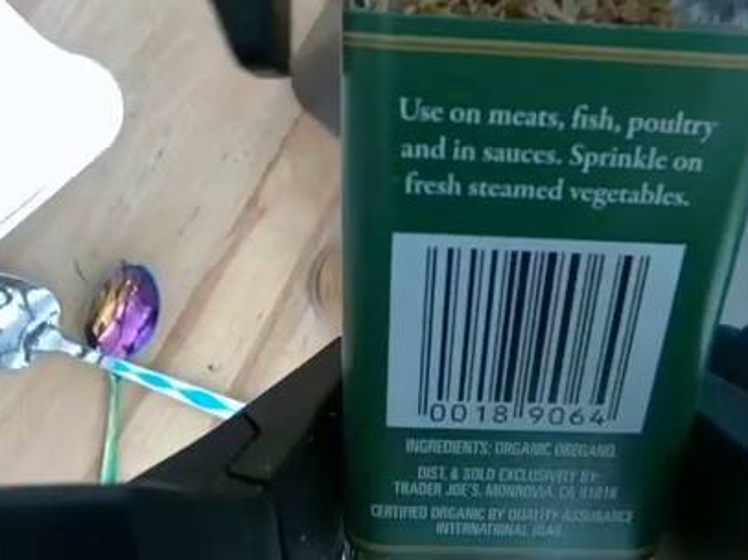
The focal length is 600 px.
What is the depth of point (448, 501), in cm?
7.1
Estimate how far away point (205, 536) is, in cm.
4.5
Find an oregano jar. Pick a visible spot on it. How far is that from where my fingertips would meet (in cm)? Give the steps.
Where the fingertips would meet: at (478, 353), depth ≈ 11.0 cm
Oregano jar: at (568, 244), depth ≈ 5.8 cm
Forward = object depth - fingertip depth = 5.8 - 11.0 = -5.2 cm
Right of the fingertips ≈ 0.4 cm
Down from the fingertips ≈ -2.0 cm
Total distance = √(forward² + right² + down²) = √((-5.2)² + 0.4² + (-2.0)²) = 5.6 cm
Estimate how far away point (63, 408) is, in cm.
29.0
